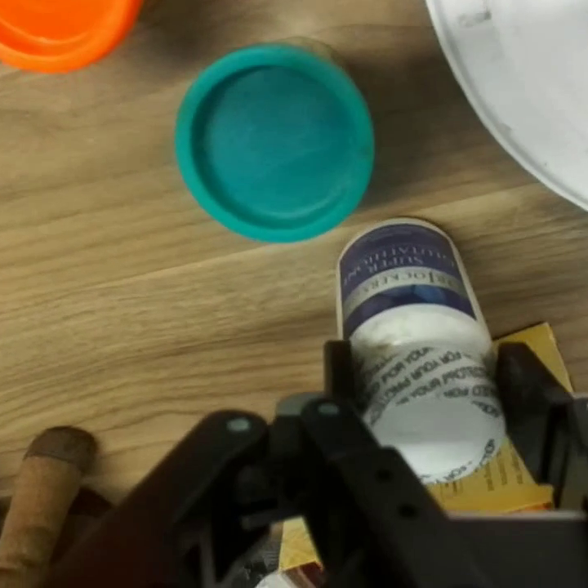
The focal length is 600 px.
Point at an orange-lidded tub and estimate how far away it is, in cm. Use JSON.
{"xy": [42, 25], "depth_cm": 14.3}
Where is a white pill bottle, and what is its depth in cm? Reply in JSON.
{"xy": [410, 281], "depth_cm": 17.7}
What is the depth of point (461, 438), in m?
0.152
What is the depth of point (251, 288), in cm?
23.9
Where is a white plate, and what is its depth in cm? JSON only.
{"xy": [569, 98], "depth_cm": 18.1}
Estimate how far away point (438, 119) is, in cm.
19.6
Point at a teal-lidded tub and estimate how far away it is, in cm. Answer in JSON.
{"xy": [275, 142], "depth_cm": 15.2}
